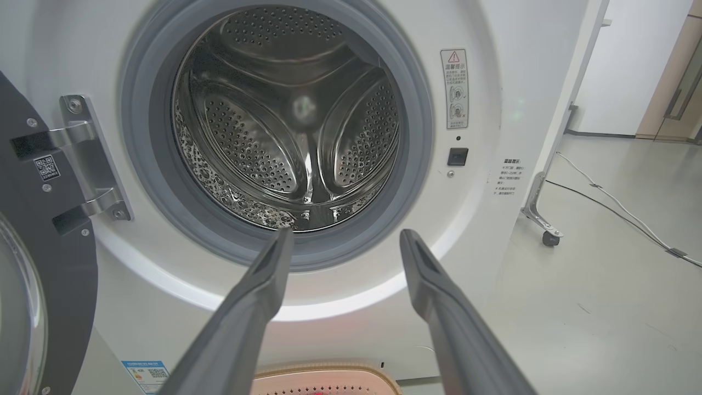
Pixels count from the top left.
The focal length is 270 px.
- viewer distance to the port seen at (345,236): 14.2 inches.
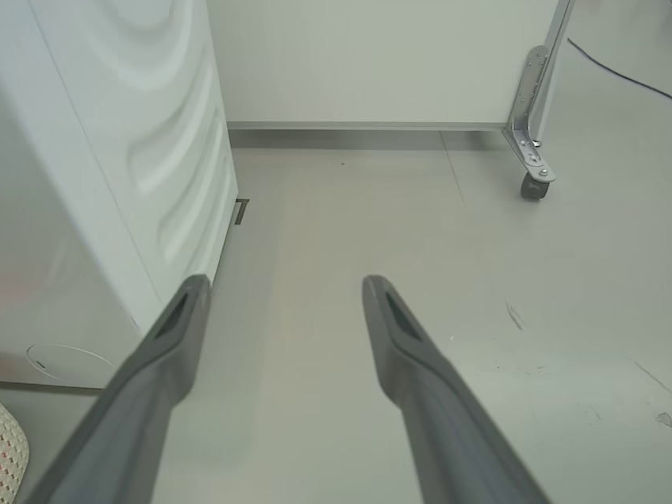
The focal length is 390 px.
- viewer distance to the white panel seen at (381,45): 29.7 inches.
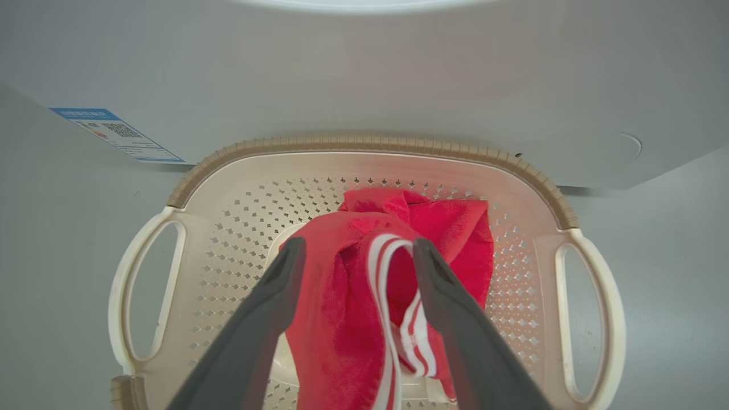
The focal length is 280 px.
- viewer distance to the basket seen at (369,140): 8.1 inches.
